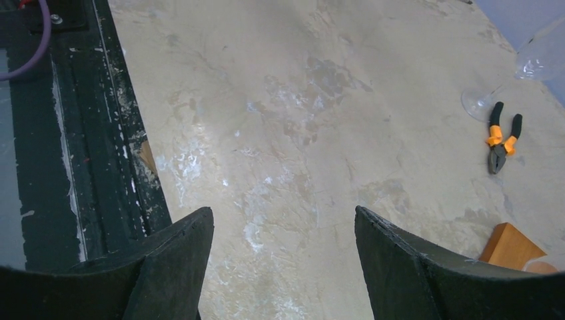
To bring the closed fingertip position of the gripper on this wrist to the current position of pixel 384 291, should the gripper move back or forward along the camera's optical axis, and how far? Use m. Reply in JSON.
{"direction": "back", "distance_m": 0.044}

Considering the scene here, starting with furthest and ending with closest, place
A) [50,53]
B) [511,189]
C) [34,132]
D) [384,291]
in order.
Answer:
[511,189] > [50,53] > [34,132] > [384,291]

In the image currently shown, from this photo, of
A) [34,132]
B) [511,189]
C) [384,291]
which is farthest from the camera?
[511,189]

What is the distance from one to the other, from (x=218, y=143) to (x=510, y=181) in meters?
0.44

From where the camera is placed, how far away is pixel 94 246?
0.30 meters

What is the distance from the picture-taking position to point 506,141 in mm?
458

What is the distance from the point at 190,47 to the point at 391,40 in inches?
13.64

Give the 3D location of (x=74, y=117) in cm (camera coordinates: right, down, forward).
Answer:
(-26.5, -5.8, 35.6)

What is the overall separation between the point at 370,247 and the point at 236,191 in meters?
0.25

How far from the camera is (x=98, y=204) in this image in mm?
321

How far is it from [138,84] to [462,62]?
0.55m

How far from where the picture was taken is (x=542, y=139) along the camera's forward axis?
1.607 feet

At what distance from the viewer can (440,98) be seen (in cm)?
48.3

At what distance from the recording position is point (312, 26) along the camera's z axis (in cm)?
49.4

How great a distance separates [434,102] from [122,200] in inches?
18.85

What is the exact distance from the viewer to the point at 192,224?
0.11 metres

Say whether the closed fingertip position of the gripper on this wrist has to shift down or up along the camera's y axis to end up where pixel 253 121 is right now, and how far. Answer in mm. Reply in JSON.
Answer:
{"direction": "up", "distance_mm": 85}

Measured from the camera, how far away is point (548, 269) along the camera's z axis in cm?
36.5

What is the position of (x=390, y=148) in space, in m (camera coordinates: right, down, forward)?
(0.150, -0.023, 0.423)

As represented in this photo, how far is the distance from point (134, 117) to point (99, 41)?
0.14 m

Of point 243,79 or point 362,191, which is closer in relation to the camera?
point 362,191

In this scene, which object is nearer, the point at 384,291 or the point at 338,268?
the point at 384,291

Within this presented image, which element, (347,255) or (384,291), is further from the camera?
(347,255)

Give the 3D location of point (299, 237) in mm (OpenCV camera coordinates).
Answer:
(14, 87, 346)

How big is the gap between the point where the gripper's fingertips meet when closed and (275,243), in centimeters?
20.2

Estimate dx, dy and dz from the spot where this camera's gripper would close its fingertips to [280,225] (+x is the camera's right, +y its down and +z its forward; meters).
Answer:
(-0.008, 0.047, 0.200)

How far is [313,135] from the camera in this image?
1.335ft
